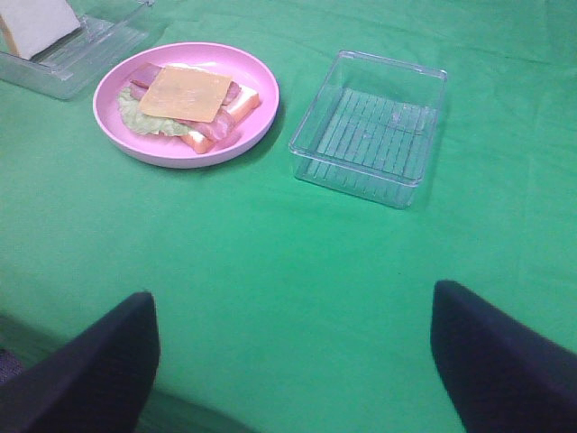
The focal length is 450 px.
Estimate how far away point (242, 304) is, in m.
0.381
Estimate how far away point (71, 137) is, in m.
0.503
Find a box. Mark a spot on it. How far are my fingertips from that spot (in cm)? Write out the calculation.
Where the fingertips would meet: at (288, 316), depth ≈ 12.0 cm
Box: at (361, 142), depth ≈ 51.3 cm
Forward = object depth − fingertip depth = 51.3 − 12.0 = 39.3 cm
Right of the fingertips ≈ 8.4 cm
Down from the fingertips ≈ -9.7 cm
Straight-line distance = √(forward² + right² + down²) = √(39.3² + 8.4² + (-9.7)²) = 41.3 cm
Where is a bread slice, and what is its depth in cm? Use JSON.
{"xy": [32, 24], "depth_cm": 57.8}
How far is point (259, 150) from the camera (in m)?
0.499
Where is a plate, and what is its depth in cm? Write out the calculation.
Position in the image: (171, 152)
Opposite edges: (93, 105), (278, 105)
Apparent span = 278 − 93 = 185 px
Real span ≈ 19.9 cm
Distance = focal length × real span ÷ apparent span = 450 × 19.9 ÷ 185 = 48.4 cm
